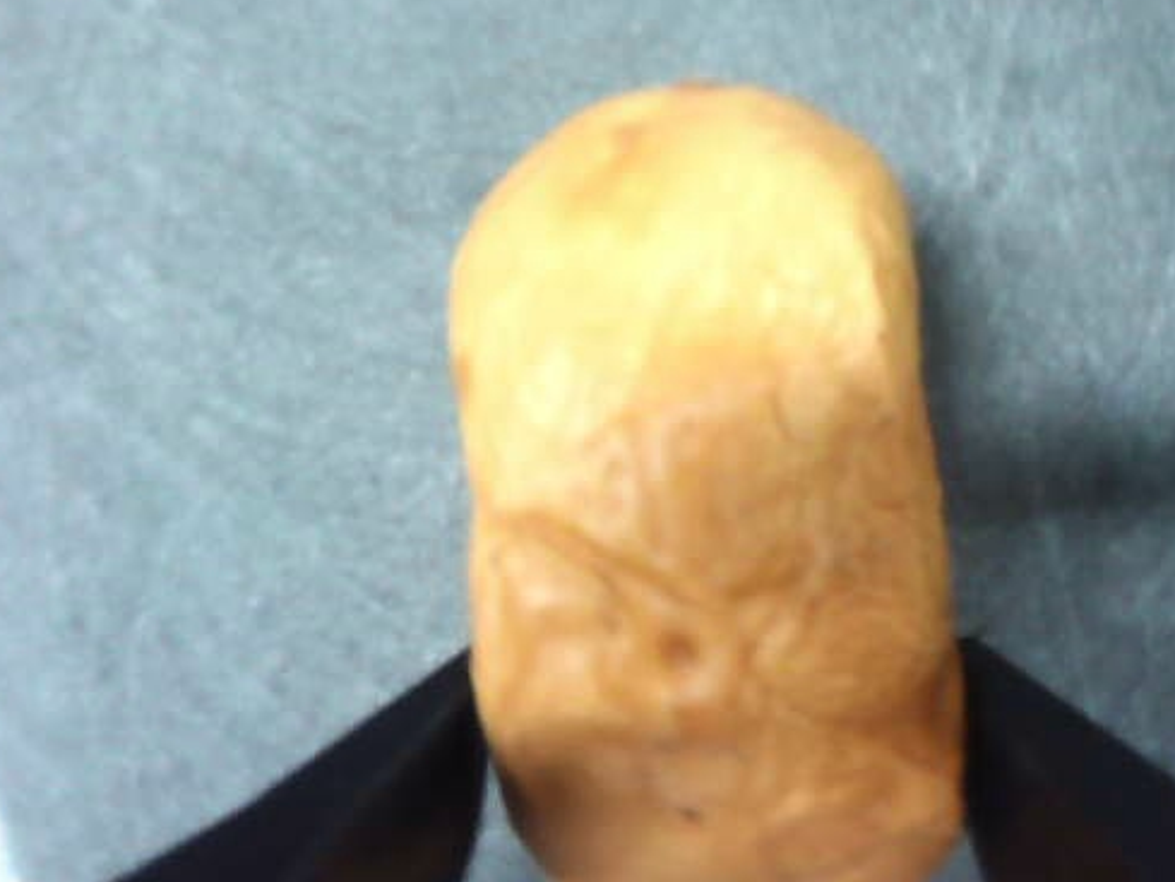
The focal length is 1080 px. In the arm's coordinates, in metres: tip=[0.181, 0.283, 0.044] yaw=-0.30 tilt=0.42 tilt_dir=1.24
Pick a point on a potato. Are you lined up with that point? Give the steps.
Potato: at (700, 498)
Spot straight below the gripper: (727, 679)
Offset right in the picture: about -0.004 m
Offset up in the picture: about 0.021 m
Picture right, in the arm's axes = (cos(yaw), sin(yaw)) = (cos(-0.30), sin(-0.30)) = (0.955, -0.296)
Picture up, in the arm's axes = (-sin(yaw), cos(yaw)) = (0.296, 0.955)
Move = offset right * picture right + offset up * picture up = -0.004 * (0.955, -0.296) + 0.021 * (0.296, 0.955) = (0.002, 0.021) m
Goal = tip + move = (0.181, 0.283) + (0.002, 0.021) = (0.183, 0.304) m
Distance to move = sqrt(0.002^2 + 0.021^2) = 0.021 m
Lined up (within 0.02 m)? 0.021 >= 0.02, so no
